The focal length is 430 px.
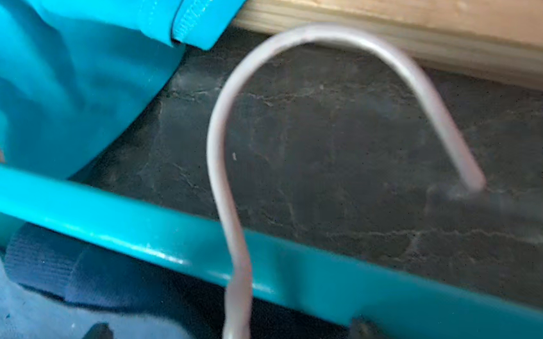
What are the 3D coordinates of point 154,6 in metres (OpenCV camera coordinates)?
(-0.052, -0.067, 0.179)

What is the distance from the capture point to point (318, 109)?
214 mm

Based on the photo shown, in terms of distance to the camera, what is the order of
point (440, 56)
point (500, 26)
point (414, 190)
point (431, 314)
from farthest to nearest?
point (414, 190)
point (440, 56)
point (500, 26)
point (431, 314)

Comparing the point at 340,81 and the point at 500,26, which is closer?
the point at 500,26

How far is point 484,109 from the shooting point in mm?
198

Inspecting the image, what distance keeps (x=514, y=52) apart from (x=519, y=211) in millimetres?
65

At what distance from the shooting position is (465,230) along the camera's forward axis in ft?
0.645

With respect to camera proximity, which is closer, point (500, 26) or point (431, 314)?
point (431, 314)

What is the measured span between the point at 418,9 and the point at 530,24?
0.112 feet

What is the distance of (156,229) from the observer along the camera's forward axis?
116 mm

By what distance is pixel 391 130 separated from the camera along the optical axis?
0.206 metres

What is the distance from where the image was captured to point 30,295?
0.133 meters

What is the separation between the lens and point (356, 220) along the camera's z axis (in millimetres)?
207

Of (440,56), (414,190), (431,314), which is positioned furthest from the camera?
(414,190)

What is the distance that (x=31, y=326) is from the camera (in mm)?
145

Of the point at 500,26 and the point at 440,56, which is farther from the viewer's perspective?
the point at 440,56

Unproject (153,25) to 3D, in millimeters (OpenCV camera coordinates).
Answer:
(-53, -61, 184)

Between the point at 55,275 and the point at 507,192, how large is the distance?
0.175 meters

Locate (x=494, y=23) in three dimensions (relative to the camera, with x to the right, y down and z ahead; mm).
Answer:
(74, -47, 149)

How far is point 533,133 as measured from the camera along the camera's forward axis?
0.633 ft

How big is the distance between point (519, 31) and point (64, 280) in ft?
0.525

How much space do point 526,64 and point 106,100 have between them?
19.8 cm
